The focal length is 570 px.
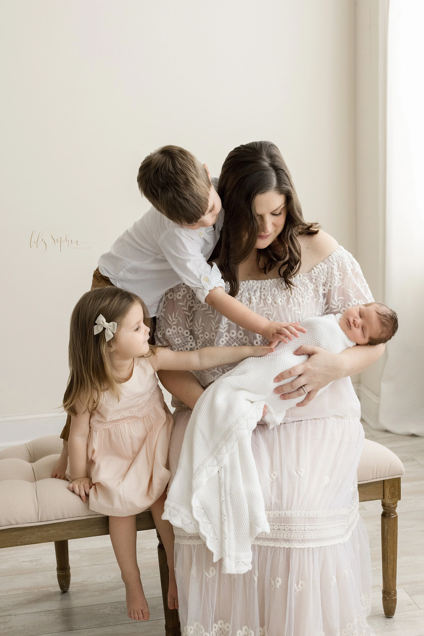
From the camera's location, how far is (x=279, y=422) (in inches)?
59.7

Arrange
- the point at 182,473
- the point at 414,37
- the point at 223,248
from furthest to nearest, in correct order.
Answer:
the point at 414,37 → the point at 223,248 → the point at 182,473

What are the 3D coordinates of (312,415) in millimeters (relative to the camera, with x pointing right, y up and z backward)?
(280, -270, -1572)

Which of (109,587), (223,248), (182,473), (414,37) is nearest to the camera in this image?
(182,473)

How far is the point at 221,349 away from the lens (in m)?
1.59

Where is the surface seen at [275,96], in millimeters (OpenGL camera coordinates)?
(354, 1243, -3182)

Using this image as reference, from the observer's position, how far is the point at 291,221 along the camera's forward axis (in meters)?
1.65

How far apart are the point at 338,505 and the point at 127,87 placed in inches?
97.6

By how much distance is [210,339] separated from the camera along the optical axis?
5.65ft

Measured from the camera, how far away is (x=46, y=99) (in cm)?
298

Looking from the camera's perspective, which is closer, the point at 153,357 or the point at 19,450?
the point at 153,357

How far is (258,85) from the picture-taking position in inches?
124

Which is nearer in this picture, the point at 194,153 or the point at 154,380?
the point at 154,380

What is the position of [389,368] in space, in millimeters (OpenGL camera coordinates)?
(977, -277, -3107)

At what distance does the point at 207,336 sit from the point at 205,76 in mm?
1947

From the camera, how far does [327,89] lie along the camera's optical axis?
10.6 feet

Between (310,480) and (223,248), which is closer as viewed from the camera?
(310,480)

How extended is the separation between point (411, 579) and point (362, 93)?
97.9 inches

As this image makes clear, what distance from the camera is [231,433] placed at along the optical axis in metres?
1.39

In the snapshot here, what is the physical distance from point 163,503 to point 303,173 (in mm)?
2334

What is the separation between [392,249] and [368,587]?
190cm

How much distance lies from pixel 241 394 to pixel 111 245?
1980mm

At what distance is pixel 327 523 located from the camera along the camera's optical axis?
1382mm
